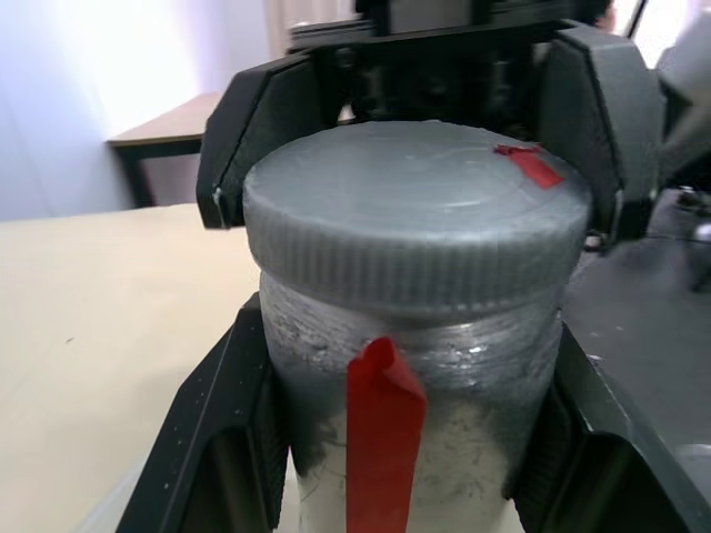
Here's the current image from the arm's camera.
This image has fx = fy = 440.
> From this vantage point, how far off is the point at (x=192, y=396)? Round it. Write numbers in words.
Six centimetres.
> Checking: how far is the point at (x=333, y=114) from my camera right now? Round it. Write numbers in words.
Eleven centimetres.
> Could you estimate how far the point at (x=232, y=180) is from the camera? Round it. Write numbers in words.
Seven centimetres.
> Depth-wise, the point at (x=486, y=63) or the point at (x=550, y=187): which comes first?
The point at (x=550, y=187).
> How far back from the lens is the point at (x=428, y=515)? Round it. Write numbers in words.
Seven centimetres.
